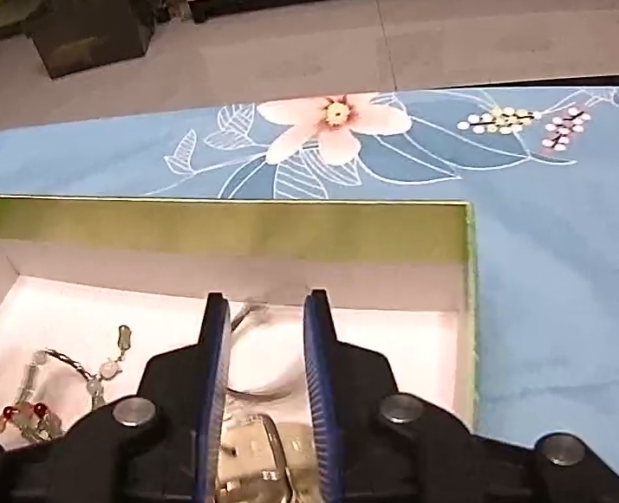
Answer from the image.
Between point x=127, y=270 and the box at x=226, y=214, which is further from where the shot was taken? point x=127, y=270
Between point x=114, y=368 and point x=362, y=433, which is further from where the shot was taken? point x=114, y=368
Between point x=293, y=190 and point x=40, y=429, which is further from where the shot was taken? point x=293, y=190
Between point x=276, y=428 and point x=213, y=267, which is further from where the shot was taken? point x=213, y=267
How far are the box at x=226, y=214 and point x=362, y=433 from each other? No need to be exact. 16 centimetres
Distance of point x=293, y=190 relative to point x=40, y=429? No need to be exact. 21 centimetres
